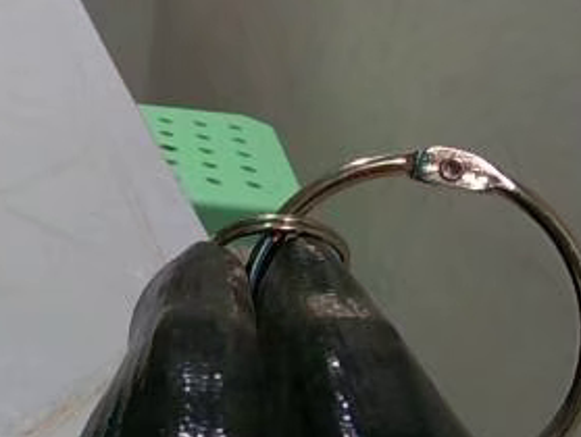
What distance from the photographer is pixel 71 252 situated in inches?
14.06

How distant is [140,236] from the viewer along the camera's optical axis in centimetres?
38.3

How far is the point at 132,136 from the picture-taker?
49.3 cm

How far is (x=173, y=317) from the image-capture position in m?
0.078

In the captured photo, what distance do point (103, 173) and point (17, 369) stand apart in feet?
0.581

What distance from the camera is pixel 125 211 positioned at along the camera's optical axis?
402 mm

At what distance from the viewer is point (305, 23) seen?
39.12 inches

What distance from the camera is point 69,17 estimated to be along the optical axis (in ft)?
2.480

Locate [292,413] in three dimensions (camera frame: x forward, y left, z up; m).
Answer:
(0.070, 0.000, -0.016)

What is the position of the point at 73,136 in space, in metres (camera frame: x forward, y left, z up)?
(0.475, 0.123, 0.048)

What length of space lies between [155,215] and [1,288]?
0.331ft

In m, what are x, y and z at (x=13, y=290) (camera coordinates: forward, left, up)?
(0.321, 0.108, -0.028)

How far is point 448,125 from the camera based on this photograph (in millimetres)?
753

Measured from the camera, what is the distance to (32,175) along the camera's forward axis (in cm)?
41.8

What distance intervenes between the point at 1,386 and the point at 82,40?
0.476 meters
